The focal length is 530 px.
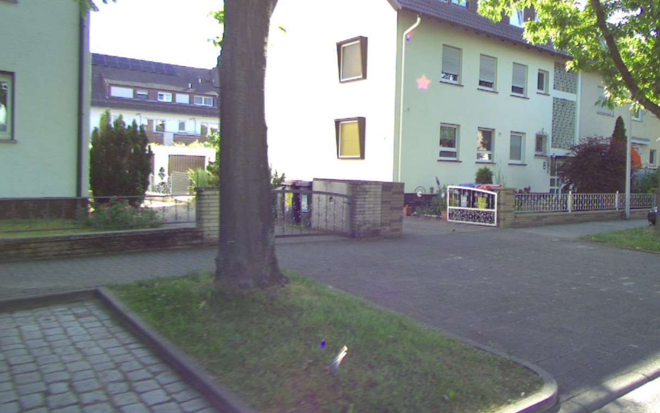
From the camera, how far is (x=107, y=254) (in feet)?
26.0

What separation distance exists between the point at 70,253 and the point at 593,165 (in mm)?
17795

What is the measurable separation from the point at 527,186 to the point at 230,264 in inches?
679

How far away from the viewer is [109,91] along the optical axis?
5085cm

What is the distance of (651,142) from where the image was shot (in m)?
29.0

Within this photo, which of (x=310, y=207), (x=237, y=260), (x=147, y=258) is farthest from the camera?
(x=310, y=207)

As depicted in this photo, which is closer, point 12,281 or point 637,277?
point 12,281

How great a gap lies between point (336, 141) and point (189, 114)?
123 ft

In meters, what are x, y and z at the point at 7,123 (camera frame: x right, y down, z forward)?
(-6.74, -1.70, 11.63)

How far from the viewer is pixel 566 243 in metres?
11.1

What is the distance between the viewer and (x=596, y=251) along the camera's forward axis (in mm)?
10237

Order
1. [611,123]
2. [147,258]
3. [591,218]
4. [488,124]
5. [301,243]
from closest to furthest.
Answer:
[147,258] < [301,243] < [591,218] < [488,124] < [611,123]

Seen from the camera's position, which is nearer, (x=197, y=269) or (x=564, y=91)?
(x=197, y=269)

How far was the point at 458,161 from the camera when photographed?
64.9 ft

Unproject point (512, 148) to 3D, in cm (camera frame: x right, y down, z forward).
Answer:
(779, -236, 2214)

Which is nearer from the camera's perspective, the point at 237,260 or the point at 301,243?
the point at 237,260

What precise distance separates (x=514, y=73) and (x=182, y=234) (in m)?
17.1

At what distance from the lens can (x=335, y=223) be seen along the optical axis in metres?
10.7

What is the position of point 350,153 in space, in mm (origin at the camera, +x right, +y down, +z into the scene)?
(782, -1909, 19733)

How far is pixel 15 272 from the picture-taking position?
21.6 feet

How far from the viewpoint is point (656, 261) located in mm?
9324

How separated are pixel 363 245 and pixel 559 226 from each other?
6791mm

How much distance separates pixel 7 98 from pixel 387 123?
1089cm
